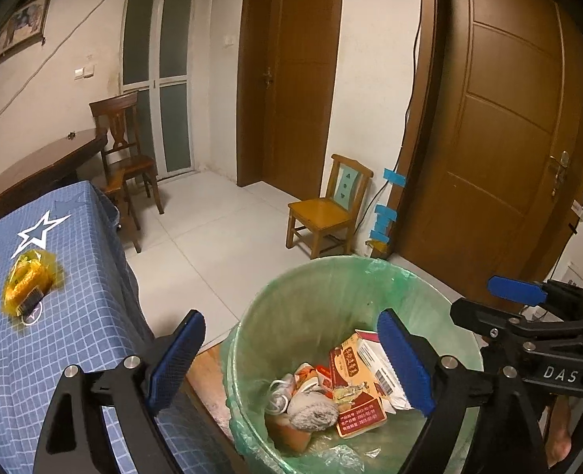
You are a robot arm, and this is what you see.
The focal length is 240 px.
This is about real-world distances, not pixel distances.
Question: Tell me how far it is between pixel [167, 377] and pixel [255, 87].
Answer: ~1.91 m

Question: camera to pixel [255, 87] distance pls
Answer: ~1.55 m

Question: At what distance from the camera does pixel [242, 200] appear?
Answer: ~1.79 m

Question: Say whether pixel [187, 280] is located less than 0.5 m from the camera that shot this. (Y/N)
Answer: N

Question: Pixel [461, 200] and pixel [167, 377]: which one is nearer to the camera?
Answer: Pixel [167, 377]

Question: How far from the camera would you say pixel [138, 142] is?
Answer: ~1.50 m

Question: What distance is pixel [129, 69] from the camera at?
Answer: ~1.28 m

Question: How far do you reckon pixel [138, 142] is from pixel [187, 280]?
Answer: ~1.24 m

